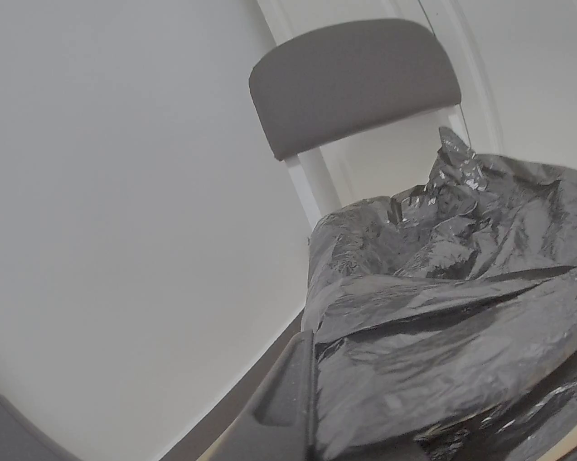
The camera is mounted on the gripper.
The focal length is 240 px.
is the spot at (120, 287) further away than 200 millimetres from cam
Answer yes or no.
yes
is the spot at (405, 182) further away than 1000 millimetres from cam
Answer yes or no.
no
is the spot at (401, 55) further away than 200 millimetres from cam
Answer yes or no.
yes
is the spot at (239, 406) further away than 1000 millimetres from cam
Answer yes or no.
no
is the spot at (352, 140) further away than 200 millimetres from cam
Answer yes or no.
yes
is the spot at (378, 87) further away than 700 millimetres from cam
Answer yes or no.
no
